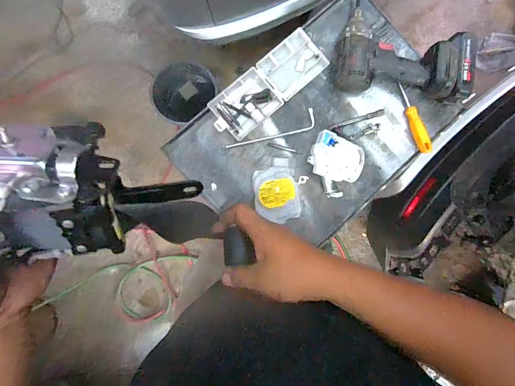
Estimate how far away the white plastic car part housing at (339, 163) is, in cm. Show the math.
Edges: (356, 144), (327, 196)
Real span parallel to the image plane ~ 10.6 cm
Span in pixels = sqrt((356 - 327)**2 + (196 - 144)**2) = 60 px
Focal length ~ 300 px
Depth = focal length * real span / span in pixels = 300 * 10.6 / 60 = 53.0 cm
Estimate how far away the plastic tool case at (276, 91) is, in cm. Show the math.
Edges: (216, 129), (315, 44)
Real span parallel to the image plane ~ 23.9 cm
Span in pixels = sqrt((315 - 216)**2 + (129 - 44)**2) = 130 px
Depth = focal length * real span / span in pixels = 300 * 23.9 / 130 = 55.2 cm
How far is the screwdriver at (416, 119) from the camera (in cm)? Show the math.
Edges: (399, 83), (427, 153)
Real span parallel to the image plane ~ 14.1 cm
Span in pixels = sqrt((427 - 399)**2 + (153 - 83)**2) = 75 px
Depth = focal length * real span / span in pixels = 300 * 14.1 / 75 = 56.4 cm
